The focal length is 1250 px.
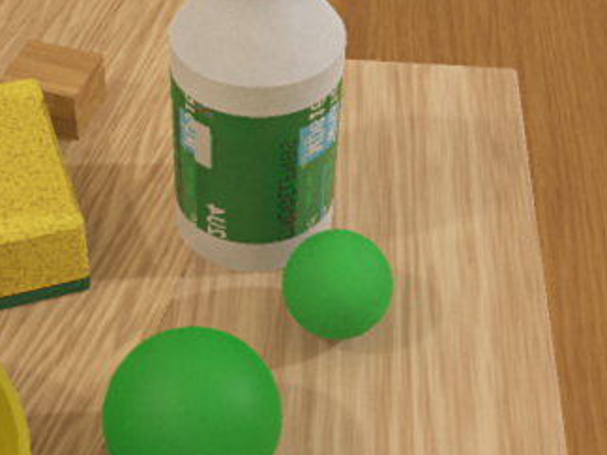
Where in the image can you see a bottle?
(255, 100)

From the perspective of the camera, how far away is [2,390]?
372 millimetres

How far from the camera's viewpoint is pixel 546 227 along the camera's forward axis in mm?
1629

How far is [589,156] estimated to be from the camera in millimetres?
1733

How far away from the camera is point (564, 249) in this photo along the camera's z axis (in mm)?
1601

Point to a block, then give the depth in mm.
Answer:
(62, 83), 517 mm

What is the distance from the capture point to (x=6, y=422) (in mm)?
373

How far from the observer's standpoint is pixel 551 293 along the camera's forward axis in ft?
5.076
